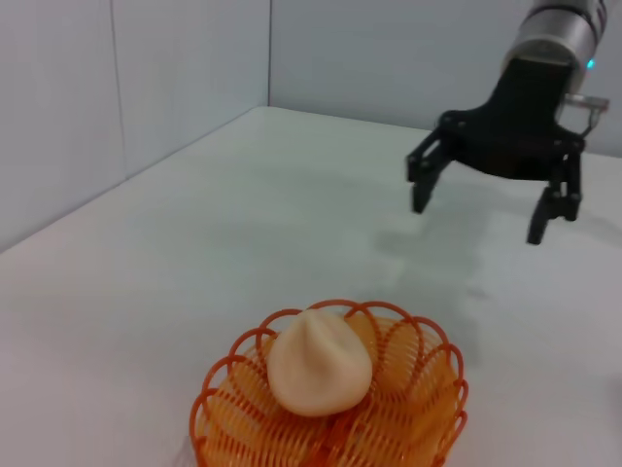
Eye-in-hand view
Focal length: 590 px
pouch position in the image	not in this picture
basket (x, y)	(408, 409)
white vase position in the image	not in view
